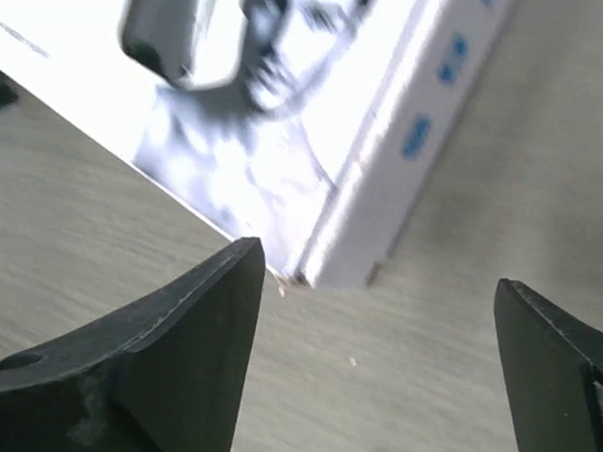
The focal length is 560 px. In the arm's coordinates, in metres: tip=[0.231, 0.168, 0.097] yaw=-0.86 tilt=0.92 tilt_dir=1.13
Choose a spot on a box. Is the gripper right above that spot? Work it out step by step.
Box: pixel (256, 49)
Going straight down, the gripper lands at: (475, 256)
Error right in the picture: about -0.059 m
Error up in the picture: about 0.076 m
Picture right, in the arm's axes = (cos(yaw), sin(yaw)) = (cos(-0.86), sin(-0.86)) = (0.652, -0.758)
Picture up, in the arm's axes = (-sin(yaw), cos(yaw)) = (0.758, 0.652)
Move = error right * picture right + error up * picture up = -0.059 * (0.652, -0.758) + 0.076 * (0.758, 0.652) = (0.019, 0.094) m
Goal = tip + move = (0.231, 0.168) + (0.019, 0.094) = (0.250, 0.262) m
Length of the move = sqrt(0.019^2 + 0.094^2) = 0.096 m
Lined up (within 0.02 m)? 0.096 >= 0.02, so no
